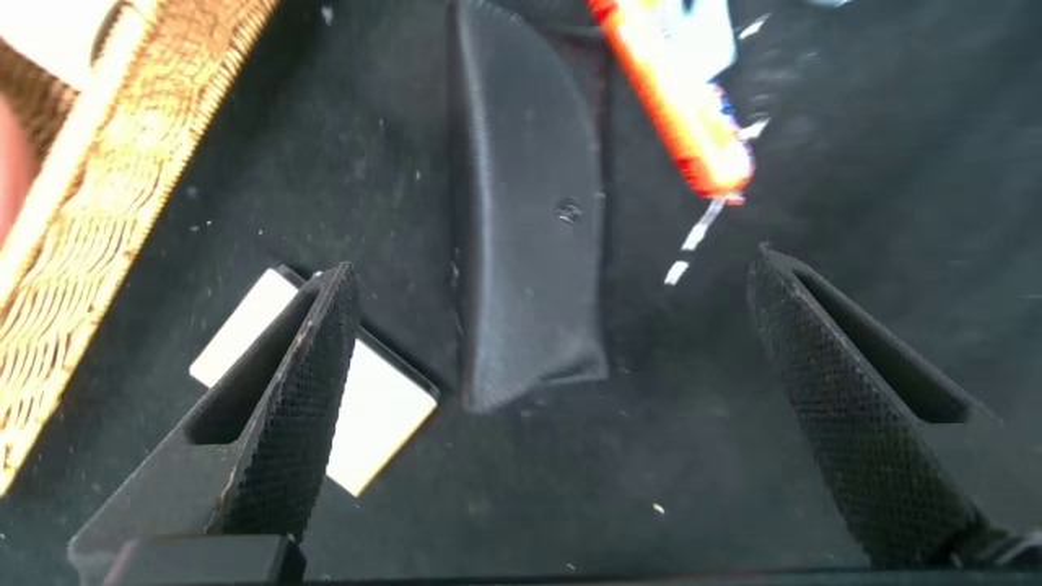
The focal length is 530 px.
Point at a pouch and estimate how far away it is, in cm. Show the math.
Position in the image: (521, 244)
Endpoints: (454, 207), (604, 203)
Size in the image = √((604 - 454)² + (207 - 203)²) = 150 px
Real size ≈ 6.3 cm
Depth = focal length · real size / size in the image = 530 · 6.3 / 150 = 22.3 cm
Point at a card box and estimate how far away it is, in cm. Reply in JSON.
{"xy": [367, 424], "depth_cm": 24.4}
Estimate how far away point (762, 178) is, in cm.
24.7
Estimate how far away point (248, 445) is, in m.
0.072
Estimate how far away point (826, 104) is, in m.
0.242
